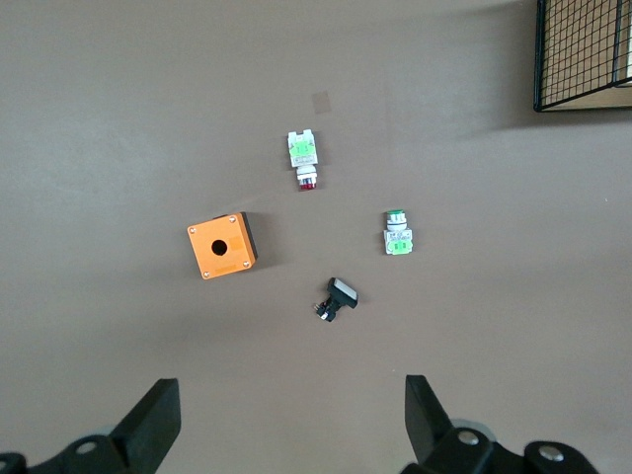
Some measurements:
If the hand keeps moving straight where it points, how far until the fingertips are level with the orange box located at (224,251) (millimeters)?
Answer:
373 mm
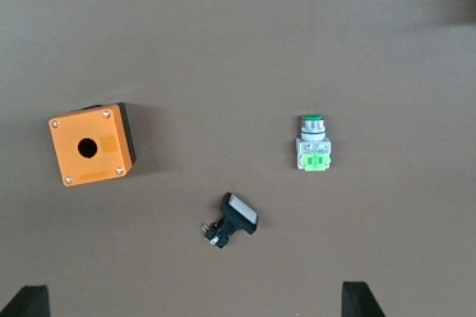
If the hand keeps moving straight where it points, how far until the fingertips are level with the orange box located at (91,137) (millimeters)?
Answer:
373 mm
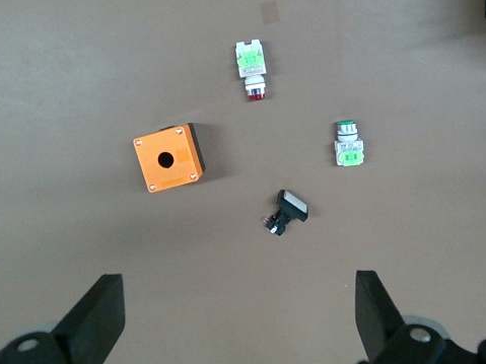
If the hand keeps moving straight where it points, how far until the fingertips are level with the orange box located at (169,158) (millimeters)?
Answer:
376 mm
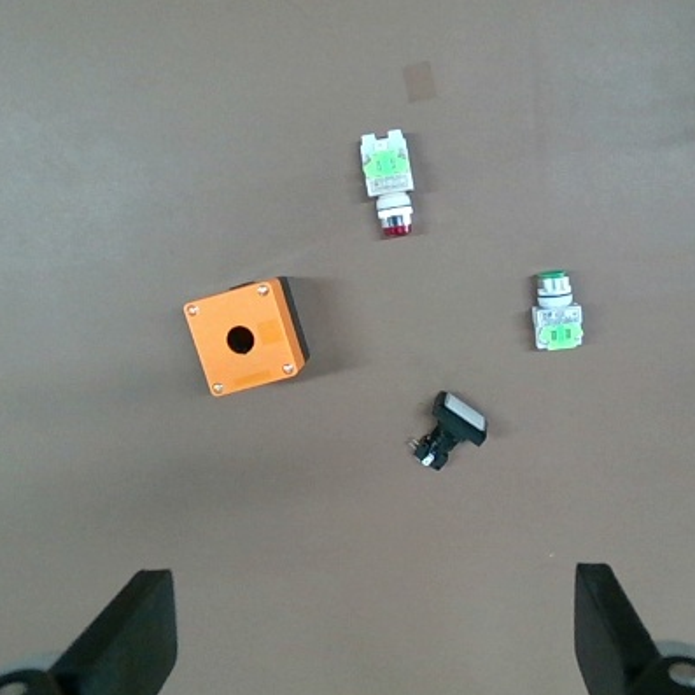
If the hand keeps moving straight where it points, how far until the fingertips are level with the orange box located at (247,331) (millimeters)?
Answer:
375 mm
